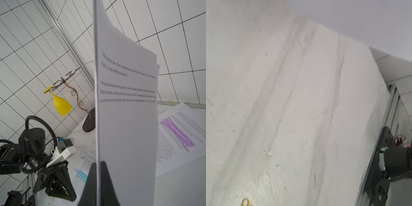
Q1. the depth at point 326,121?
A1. It's 37 cm away.

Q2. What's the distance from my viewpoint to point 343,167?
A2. The depth is 38 cm.

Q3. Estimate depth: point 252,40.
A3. Looks like 27 cm.

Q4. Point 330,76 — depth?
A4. It's about 41 cm away.

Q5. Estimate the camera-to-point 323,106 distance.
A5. Maybe 37 cm.

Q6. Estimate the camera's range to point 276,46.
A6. Around 31 cm.

